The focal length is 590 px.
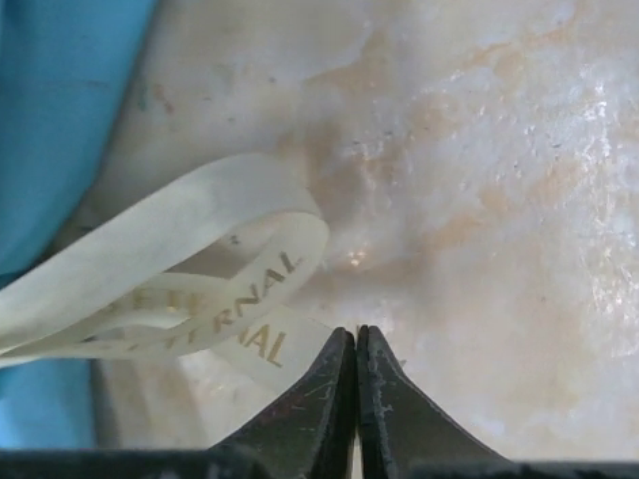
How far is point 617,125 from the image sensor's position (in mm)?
159

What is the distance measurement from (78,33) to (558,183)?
0.136 metres

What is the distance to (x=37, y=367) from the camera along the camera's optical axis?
183 mm

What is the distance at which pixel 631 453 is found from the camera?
0.603 feet

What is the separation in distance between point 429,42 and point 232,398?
0.451 feet

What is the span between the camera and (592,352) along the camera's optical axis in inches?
7.01

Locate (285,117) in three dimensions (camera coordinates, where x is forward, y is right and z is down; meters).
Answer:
(0.181, -0.010, -0.037)

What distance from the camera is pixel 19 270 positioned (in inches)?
6.86

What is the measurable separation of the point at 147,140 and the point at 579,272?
0.142 m

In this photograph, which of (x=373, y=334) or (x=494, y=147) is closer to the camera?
(x=373, y=334)

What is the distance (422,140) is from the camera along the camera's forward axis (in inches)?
6.82

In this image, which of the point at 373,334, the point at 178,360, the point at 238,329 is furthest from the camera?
the point at 178,360

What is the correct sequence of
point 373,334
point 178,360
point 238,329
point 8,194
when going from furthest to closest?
1. point 178,360
2. point 238,329
3. point 8,194
4. point 373,334

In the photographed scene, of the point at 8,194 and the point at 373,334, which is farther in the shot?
the point at 8,194

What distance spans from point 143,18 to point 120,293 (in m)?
0.074

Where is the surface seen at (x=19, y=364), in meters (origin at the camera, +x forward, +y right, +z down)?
(0.180, -0.088, 0.037)

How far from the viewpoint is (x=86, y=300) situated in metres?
0.159

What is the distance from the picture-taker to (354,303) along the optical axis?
0.630ft

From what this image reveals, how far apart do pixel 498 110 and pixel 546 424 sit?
0.104m

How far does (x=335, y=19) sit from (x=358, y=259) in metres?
0.072

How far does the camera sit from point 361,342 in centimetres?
12.9

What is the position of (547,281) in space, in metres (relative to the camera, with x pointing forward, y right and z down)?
(0.175, 0.071, 0.013)

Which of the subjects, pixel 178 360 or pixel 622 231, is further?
pixel 178 360
